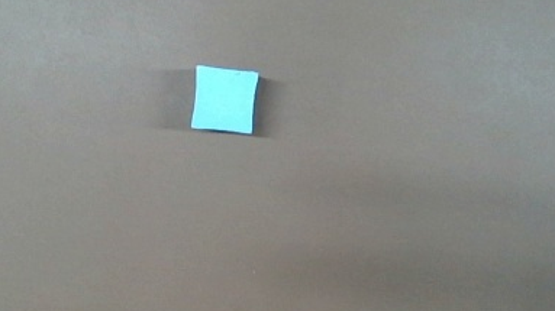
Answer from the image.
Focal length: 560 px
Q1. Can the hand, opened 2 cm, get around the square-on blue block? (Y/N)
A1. N.

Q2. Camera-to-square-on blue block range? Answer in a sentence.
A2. The square-on blue block has a depth from the camera of 54.4 cm.

